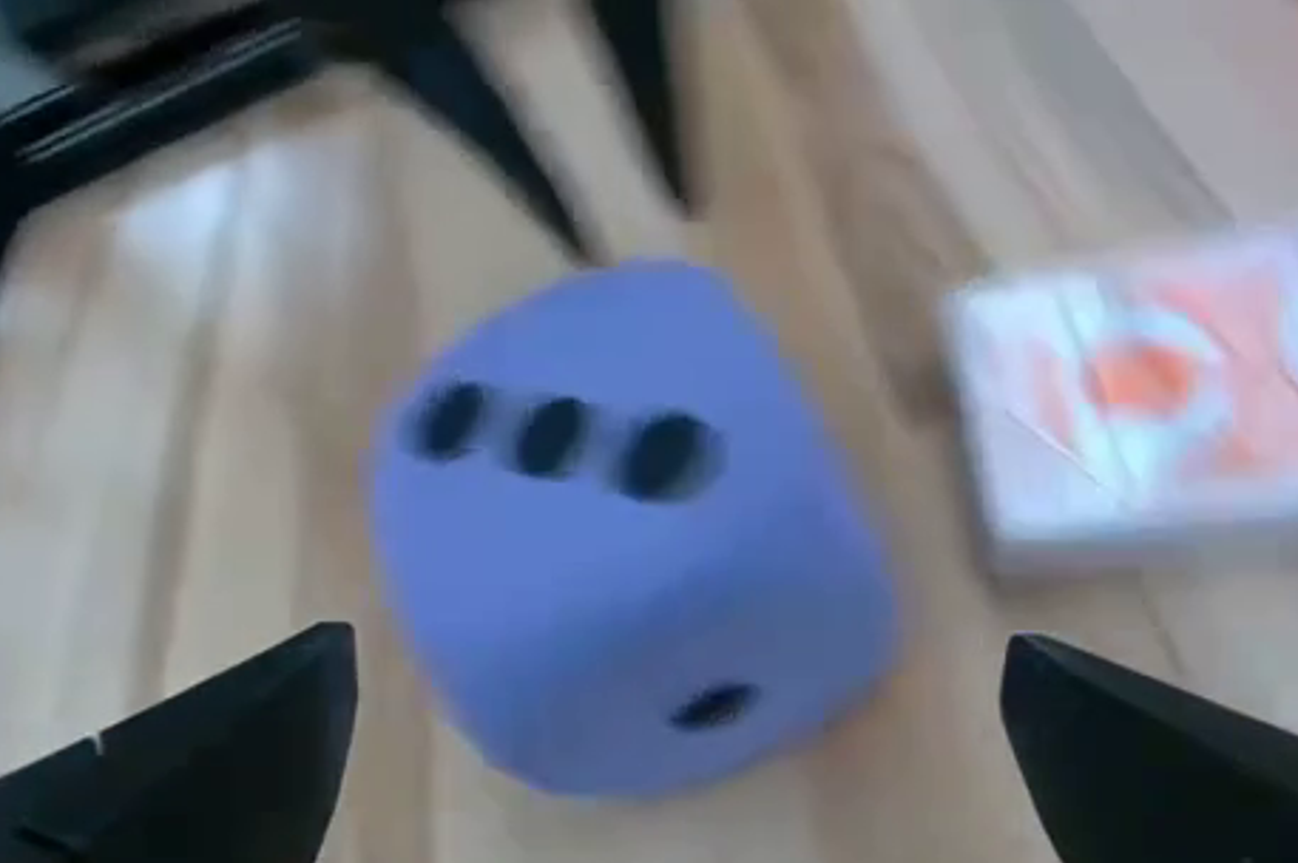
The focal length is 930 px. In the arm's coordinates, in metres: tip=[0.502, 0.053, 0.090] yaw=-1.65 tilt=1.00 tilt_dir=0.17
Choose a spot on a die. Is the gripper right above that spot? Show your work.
Die: at (626, 549)
Where the gripper would land: (827, 857)
Offset right in the picture: about -0.013 m
Offset up in the picture: about 0.029 m
Picture right, in the arm's axes = (cos(yaw), sin(yaw)) = (cos(-1.65), sin(-1.65)) = (-0.079, -0.997)
Picture up, in the arm's axes = (-sin(yaw), cos(yaw)) = (0.997, -0.079)
Move = offset right * picture right + offset up * picture up = -0.013 * (-0.079, -0.997) + 0.029 * (0.997, -0.079) = (0.030, 0.011) m
New position = tip + move = (0.502, 0.053) + (0.030, 0.011) = (0.532, 0.064) m
Distance to move = sqrt(0.030^2 + 0.011^2) = 0.032 m
Lined up (within 0.02 m)? 0.032 >= 0.02, so no
